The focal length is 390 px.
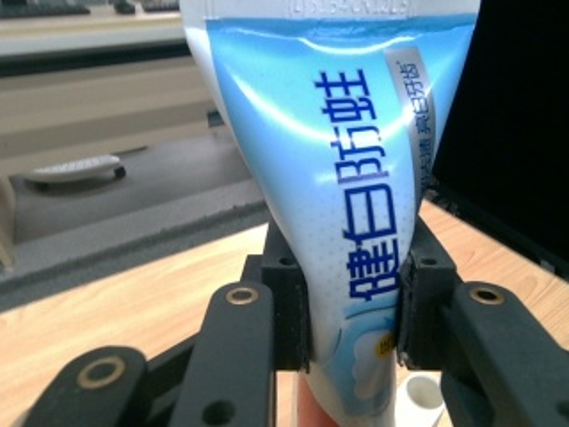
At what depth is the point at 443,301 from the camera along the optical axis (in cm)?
7.7

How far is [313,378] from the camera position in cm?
9.0

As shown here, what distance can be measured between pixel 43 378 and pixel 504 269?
0.452m

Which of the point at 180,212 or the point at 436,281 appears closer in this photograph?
the point at 436,281

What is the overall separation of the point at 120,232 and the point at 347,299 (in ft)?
5.452

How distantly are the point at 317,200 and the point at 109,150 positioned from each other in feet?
4.964

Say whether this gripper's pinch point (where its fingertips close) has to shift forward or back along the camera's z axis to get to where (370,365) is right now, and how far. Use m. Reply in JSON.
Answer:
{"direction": "back", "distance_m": 0.027}

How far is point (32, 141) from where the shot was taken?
1296 millimetres

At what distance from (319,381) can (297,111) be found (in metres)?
0.061

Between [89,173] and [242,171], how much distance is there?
72.9 centimetres

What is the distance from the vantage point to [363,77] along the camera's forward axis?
7.7cm

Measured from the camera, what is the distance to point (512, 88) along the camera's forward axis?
115.5 centimetres

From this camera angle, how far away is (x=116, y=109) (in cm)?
137.6

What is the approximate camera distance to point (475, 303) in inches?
2.65

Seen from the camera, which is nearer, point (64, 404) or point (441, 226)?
point (64, 404)

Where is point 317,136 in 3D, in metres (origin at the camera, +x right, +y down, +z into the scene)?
(0.006, -0.015, 0.075)

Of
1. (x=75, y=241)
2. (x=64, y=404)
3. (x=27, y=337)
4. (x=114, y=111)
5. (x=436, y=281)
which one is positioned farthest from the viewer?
(x=75, y=241)

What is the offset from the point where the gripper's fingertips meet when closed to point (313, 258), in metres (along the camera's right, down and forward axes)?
(-0.009, 0.002, -0.034)

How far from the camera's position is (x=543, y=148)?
1.132 m

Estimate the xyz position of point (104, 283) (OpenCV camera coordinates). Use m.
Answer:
(-0.191, 0.075, 0.418)

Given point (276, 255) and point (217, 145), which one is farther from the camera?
point (217, 145)

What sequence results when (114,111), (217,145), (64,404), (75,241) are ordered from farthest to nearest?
(217,145), (75,241), (114,111), (64,404)

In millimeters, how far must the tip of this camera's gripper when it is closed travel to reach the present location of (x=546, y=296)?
368

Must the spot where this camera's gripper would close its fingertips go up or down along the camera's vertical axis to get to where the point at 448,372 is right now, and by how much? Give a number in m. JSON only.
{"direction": "down", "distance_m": 0.024}

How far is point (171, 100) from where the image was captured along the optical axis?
4.782 feet

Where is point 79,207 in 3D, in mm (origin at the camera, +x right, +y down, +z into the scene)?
(-919, -28, 1768)

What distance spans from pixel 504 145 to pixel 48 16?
1.571 metres
